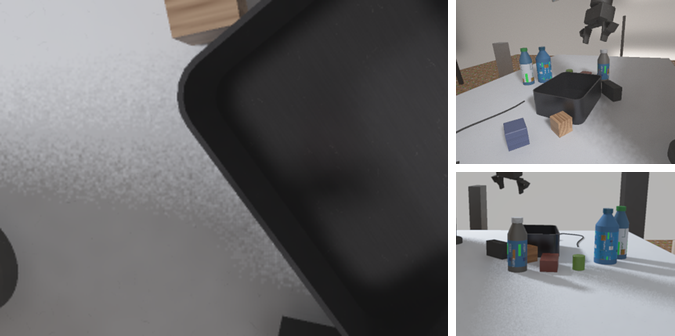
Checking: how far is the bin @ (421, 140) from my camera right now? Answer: 27.8 cm
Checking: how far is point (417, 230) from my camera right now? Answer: 28.5 cm
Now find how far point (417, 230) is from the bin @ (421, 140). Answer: 5.7 cm
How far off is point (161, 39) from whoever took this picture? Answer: 30.7 cm
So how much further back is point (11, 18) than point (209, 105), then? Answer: 4.4 cm
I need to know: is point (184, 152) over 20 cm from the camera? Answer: yes
